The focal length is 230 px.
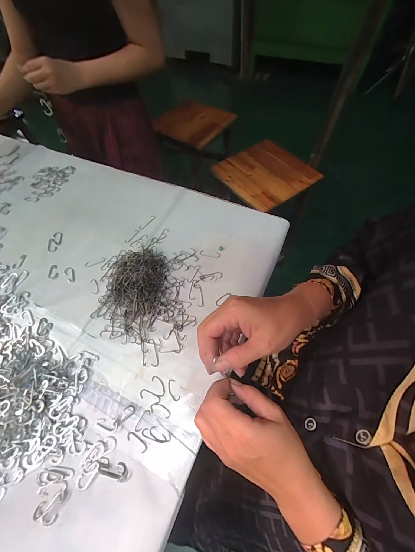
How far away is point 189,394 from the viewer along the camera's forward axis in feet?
1.176

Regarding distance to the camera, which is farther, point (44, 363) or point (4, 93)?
point (4, 93)

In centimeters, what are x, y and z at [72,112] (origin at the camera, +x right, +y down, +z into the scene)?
(-39.4, -47.7, 68.2)

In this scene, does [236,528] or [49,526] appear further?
[236,528]

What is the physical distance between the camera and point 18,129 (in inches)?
46.33

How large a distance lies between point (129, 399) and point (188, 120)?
1.123 meters

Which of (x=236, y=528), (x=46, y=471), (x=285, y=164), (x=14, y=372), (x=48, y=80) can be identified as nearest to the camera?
(x=46, y=471)

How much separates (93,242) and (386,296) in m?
0.523

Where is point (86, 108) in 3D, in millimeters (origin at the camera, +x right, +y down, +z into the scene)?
(-336, -466, 648)

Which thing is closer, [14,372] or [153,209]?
[14,372]

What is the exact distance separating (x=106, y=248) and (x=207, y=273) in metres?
0.229

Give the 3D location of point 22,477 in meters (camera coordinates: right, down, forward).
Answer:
(-0.254, 0.277, 0.320)

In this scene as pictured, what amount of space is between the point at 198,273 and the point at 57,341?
0.277 metres

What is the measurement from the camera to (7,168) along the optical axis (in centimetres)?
66.1

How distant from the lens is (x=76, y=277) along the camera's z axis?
472 millimetres

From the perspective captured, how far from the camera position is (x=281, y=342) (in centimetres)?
22.6

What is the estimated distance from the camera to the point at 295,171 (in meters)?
0.865

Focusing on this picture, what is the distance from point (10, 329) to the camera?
1.385 ft

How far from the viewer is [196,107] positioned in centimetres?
108.9

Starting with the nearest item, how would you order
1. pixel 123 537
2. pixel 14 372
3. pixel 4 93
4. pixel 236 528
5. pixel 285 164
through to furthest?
1. pixel 123 537
2. pixel 14 372
3. pixel 236 528
4. pixel 4 93
5. pixel 285 164

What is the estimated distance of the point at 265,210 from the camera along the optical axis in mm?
792

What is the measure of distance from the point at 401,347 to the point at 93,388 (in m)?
0.402

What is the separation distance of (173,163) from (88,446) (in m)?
1.344
